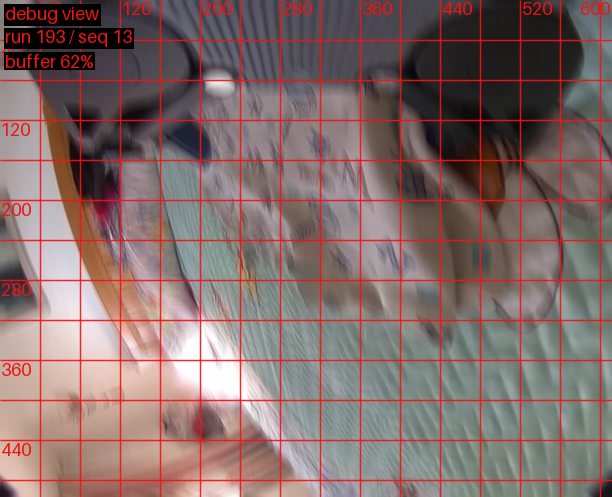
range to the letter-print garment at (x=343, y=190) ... 15.3 cm
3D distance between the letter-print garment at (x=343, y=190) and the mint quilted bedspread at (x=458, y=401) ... 14.6 cm
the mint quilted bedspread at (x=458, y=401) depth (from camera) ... 13.2 cm
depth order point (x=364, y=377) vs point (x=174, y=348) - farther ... Point (x=174, y=348)
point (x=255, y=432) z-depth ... 176.9 cm
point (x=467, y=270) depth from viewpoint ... 10.3 cm
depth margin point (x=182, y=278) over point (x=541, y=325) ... 98.1 cm
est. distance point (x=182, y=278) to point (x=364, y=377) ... 100.4 cm
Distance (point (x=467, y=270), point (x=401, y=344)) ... 8.1 cm
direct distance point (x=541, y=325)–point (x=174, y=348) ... 146.6 cm
